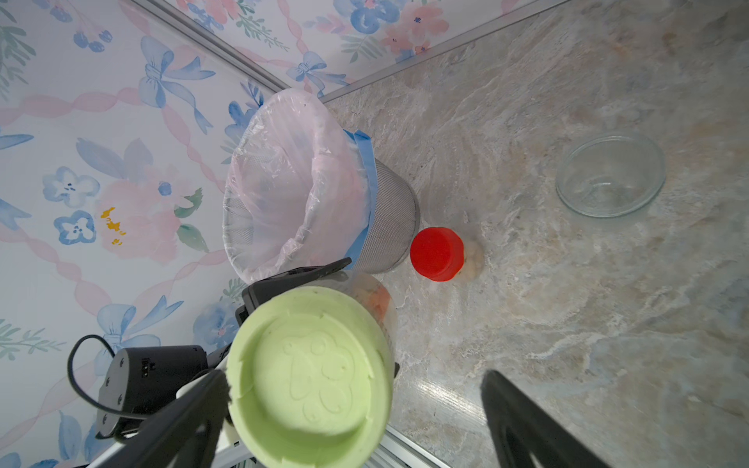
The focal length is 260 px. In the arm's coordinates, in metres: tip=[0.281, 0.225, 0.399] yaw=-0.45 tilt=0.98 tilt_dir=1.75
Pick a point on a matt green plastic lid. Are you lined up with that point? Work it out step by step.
Matt green plastic lid: pixel (310, 379)
Going straight down, the gripper lands at: (368, 381)
Offset right in the picture: about -0.024 m
Offset up in the picture: about -0.001 m
Picture right, in the arm's axes = (cos(yaw), sin(yaw)) = (cos(-0.45), sin(-0.45)) = (0.900, -0.435)
Picture up, in the arm's axes = (-sin(yaw), cos(yaw)) = (0.435, 0.900)
Move = offset right * picture right + offset up * picture up = -0.024 * (0.900, -0.435) + (-0.001) * (0.435, 0.900) = (-0.022, 0.010) m
Goal = tip + move = (0.281, 0.225) + (-0.022, 0.010) = (0.259, 0.235) m
Length of the move = sqrt((-0.022)^2 + 0.010^2) = 0.024 m
Lined up (within 0.02 m)? 0.024 >= 0.02, so no
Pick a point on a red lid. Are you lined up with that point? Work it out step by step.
Red lid: pixel (438, 259)
Going straight down, the gripper lands at: (368, 381)
Offset right in the picture: about -0.081 m (measured in the arm's xy plane; from this camera angle, the point appears right of the landing spot)
Offset up in the picture: about 0.089 m
Picture right, in the arm's axes = (cos(yaw), sin(yaw)) = (cos(-0.45), sin(-0.45)) = (0.900, -0.435)
Picture up, in the arm's axes = (-sin(yaw), cos(yaw)) = (0.435, 0.900)
Move = offset right * picture right + offset up * picture up = -0.081 * (0.900, -0.435) + 0.089 * (0.435, 0.900) = (-0.034, 0.115) m
Goal = tip + move = (0.281, 0.225) + (-0.034, 0.115) = (0.247, 0.340) m
Length of the move = sqrt((-0.034)^2 + 0.115^2) = 0.120 m
Lined up (within 0.02 m)? 0.120 >= 0.02, so no
